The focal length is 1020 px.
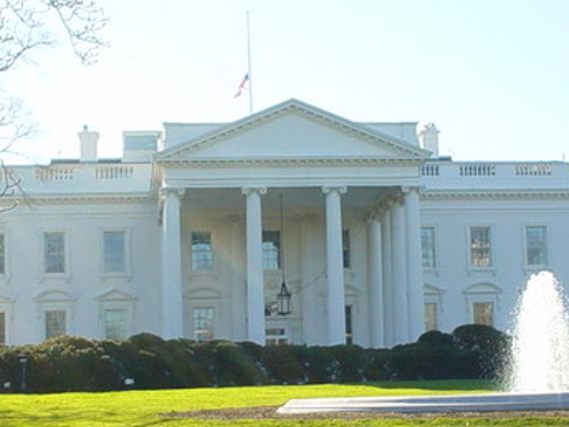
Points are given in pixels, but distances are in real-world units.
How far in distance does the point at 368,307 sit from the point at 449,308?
173 inches

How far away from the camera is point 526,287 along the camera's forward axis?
5300 centimetres

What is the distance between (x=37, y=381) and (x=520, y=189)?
28.8 meters

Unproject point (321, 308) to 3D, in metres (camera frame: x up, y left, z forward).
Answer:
(-4.77, -1.86, 50.94)

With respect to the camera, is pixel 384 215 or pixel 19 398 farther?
pixel 384 215

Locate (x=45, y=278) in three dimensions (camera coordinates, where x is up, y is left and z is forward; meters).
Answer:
(-3.29, 11.98, 50.96)

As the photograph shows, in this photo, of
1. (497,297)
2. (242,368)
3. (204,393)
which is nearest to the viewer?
(204,393)

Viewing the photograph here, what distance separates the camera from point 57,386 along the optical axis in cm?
3532

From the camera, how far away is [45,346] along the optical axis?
37062 mm

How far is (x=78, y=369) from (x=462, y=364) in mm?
14168

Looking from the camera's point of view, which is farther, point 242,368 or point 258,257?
point 258,257

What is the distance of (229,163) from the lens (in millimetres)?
45806

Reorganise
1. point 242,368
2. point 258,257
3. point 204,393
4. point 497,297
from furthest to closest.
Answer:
point 497,297, point 258,257, point 242,368, point 204,393

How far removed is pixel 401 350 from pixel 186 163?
13.5m

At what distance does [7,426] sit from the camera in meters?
18.8

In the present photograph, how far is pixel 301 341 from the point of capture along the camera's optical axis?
5148 centimetres

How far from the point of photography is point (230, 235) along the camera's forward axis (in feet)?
171

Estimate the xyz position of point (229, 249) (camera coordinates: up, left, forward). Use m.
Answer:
(-1.83, 2.83, 52.10)

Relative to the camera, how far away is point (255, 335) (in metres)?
43.8

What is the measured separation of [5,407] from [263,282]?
1039 inches

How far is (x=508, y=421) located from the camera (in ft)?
53.6

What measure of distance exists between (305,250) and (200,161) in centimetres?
919
